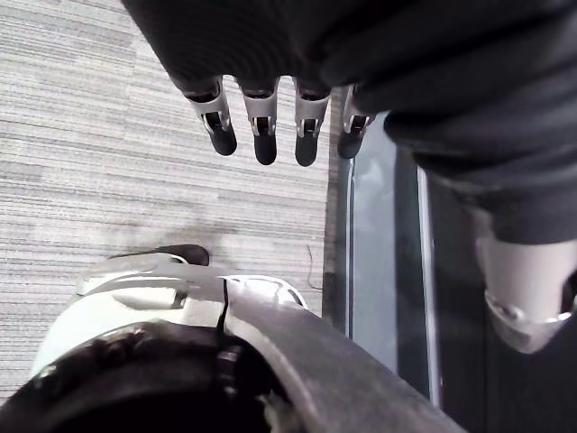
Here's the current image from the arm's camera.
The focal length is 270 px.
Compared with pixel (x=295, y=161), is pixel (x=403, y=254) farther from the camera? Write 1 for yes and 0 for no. 0
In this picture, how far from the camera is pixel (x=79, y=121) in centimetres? 52.7 centimetres.
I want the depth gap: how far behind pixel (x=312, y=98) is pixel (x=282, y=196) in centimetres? 50.3 centimetres.
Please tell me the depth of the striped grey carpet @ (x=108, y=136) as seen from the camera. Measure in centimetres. 53.9 centimetres.
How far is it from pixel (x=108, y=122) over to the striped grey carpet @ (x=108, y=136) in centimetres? 2.9 centimetres.
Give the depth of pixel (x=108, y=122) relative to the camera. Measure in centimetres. 54.1 centimetres.
